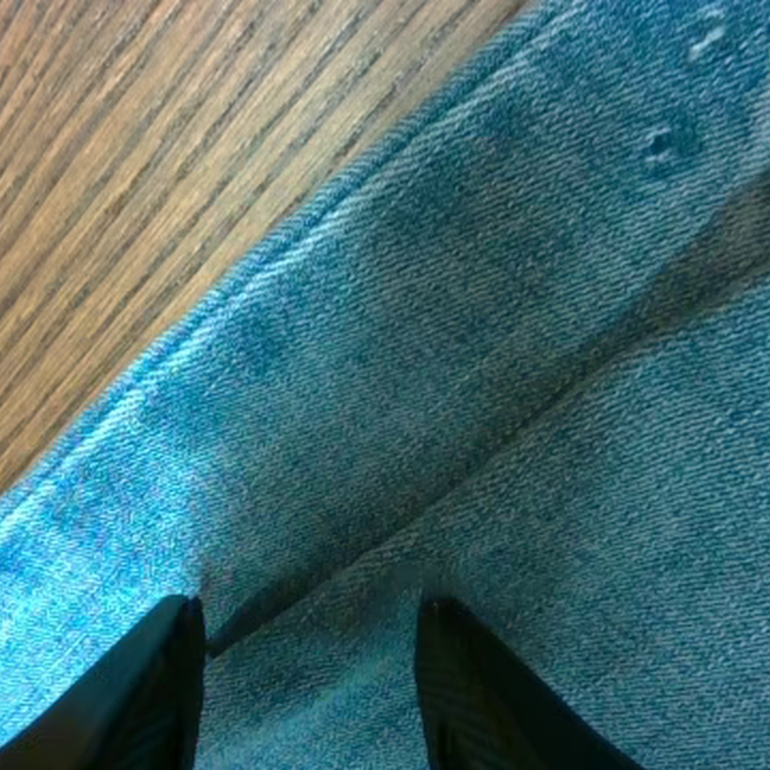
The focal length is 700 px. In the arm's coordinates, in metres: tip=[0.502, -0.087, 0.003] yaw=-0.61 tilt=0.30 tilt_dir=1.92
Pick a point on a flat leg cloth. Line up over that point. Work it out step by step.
Flat leg cloth: pixel (595, 428)
Going straight down, the gripper lands at: (322, 601)
Offset right in the picture ≈ 0.035 m
Offset up in the picture ≈ 0.030 m
Picture right, in the arm's axes = (cos(yaw), sin(yaw)) = (cos(-0.61), sin(-0.61)) = (0.820, -0.573)
Picture up, in the arm's axes = (-sin(yaw), cos(yaw)) = (0.573, 0.820)
Move = offset right * picture right + offset up * picture up = 0.035 * (0.820, -0.573) + 0.030 * (0.573, 0.820) = (0.046, 0.005) m
Goal = tip + move = (0.502, -0.087) + (0.046, 0.005) = (0.548, -0.082) m
Length of the move = sqrt(0.046^2 + 0.005^2) = 0.046 m
Already lined up (within 0.02 m)? 0.046 >= 0.02, so no
